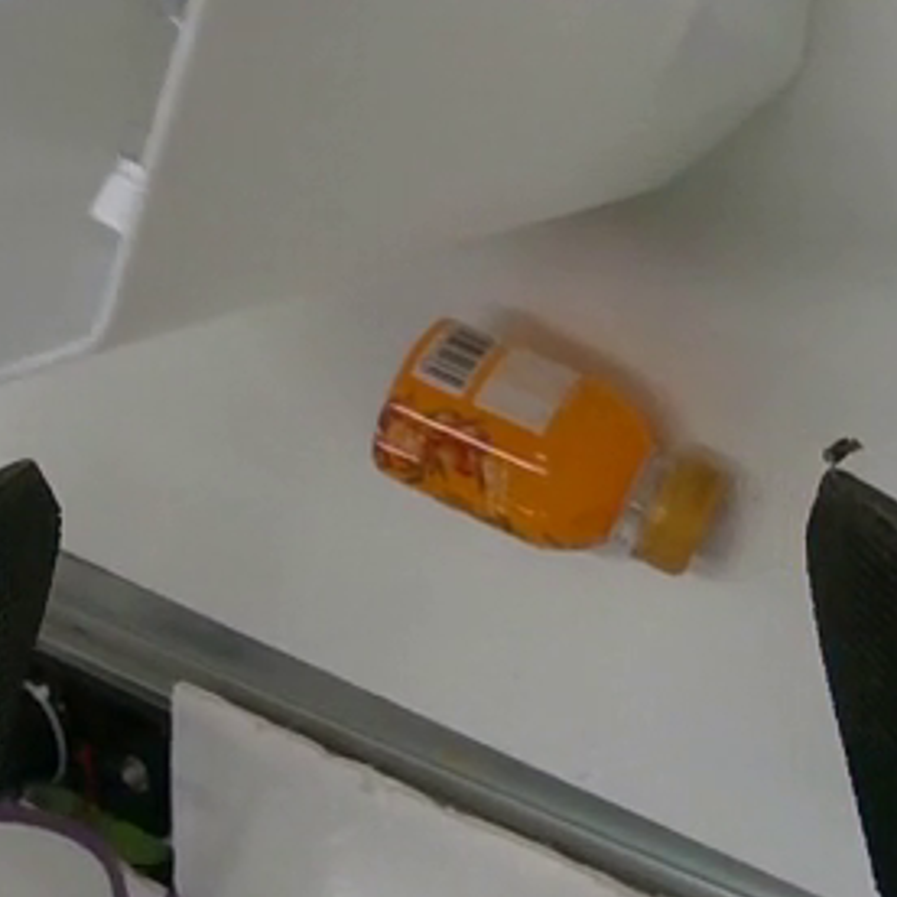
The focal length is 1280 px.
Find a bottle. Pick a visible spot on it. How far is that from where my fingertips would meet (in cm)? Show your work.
Where the fingertips would meet: pixel (427, 489), depth ≈ 14.9 cm
Bottle: pixel (521, 440), depth ≈ 42.9 cm
Ahead = object depth - fingertip depth = 42.9 - 14.9 = 28.0 cm
Right of the fingertips ≈ 2.0 cm
Down from the fingertips ≈ 1.5 cm
Straight-line distance = √(ahead² + right² + down²) = √(28.0² + 2.0² + 1.5²) = 28.1 cm
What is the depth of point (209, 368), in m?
0.60
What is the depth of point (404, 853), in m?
0.57
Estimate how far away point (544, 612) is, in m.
0.51
